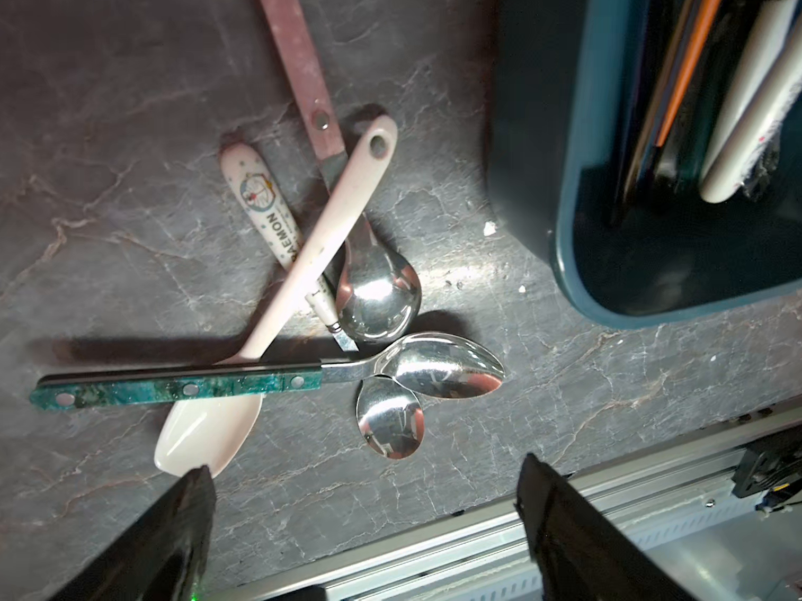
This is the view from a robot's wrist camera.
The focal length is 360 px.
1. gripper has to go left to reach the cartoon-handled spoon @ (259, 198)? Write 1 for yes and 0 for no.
1
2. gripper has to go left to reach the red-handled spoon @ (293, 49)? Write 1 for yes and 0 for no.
1
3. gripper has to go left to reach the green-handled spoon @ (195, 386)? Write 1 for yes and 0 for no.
1
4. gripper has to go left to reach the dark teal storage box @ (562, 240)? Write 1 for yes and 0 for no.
0
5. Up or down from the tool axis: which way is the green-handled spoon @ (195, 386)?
down
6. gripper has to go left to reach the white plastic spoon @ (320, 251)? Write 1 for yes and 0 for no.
1
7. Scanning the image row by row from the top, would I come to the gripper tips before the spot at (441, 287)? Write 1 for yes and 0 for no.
0
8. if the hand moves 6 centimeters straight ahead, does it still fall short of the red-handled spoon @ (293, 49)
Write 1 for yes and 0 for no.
1
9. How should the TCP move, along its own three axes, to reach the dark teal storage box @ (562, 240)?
right by 5.9 centimeters, up by 4.9 centimeters, forward by 3.9 centimeters
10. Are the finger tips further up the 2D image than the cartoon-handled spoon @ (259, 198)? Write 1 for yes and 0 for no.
0
